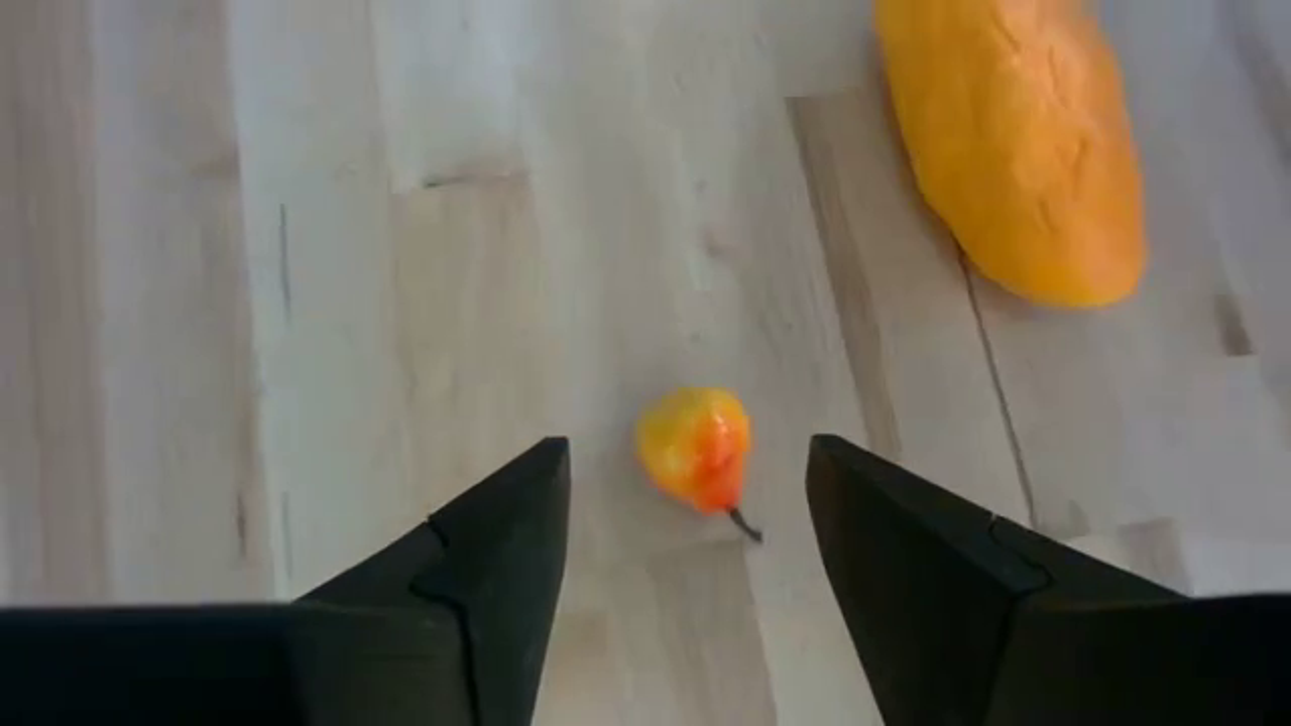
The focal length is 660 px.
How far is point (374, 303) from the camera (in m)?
0.20
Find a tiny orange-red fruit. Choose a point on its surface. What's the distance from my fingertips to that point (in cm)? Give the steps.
Where the fingertips would meet: pixel (706, 471), depth ~ 10.9 cm
Tiny orange-red fruit: pixel (694, 448), depth ~ 17.0 cm
Ahead = object depth - fingertip depth = 17.0 - 10.9 = 6.1 cm
Right of the fingertips ~ 0.3 cm
Down from the fingertips ~ 0.4 cm
Straight-line distance = sqrt(ahead**2 + right**2 + down**2) = sqrt(6.1**2 + 0.3**2 + 0.4**2) = 6.1 cm
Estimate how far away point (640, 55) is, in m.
0.22
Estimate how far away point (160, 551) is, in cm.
18.5
